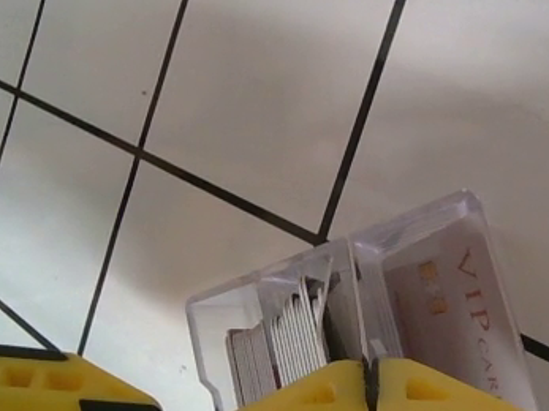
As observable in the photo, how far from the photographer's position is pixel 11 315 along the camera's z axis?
32.5cm

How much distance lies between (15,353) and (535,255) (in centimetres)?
15.2

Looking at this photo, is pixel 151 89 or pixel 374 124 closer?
pixel 374 124

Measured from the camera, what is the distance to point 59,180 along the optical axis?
0.307 metres

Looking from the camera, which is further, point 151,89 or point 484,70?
point 151,89

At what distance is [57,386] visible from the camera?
0.607ft

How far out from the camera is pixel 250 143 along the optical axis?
23.5 centimetres

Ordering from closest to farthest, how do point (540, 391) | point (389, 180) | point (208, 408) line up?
point (540, 391) → point (389, 180) → point (208, 408)

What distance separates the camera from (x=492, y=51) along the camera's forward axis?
0.178 metres

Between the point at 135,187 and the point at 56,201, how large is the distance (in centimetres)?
5.5

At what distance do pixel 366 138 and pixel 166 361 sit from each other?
122 mm

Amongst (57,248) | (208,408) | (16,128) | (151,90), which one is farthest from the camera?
(16,128)

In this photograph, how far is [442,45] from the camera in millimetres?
189

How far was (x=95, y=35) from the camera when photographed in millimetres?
296

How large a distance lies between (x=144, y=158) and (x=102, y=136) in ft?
0.100

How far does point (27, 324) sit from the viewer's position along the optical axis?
0.317 meters

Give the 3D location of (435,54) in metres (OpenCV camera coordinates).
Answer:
(0.051, -0.048, 0.190)

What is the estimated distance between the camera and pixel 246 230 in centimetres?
23.5

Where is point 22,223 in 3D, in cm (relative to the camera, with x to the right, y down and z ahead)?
(-12.1, 0.8, 32.3)

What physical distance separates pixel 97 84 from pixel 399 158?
15.9 centimetres

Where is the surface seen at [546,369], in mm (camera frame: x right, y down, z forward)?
(75, 45, 166)

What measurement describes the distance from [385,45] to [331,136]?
3.6 centimetres

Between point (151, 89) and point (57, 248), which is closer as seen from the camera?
point (151, 89)
